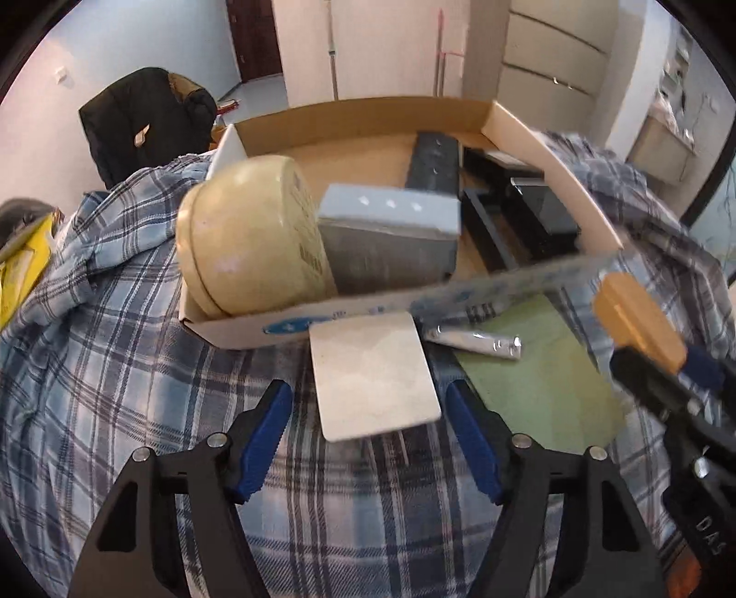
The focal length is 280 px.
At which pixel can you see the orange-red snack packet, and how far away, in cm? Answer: I can't answer that: there isn't an orange-red snack packet in the photo.
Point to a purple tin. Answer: I can't see the purple tin here.
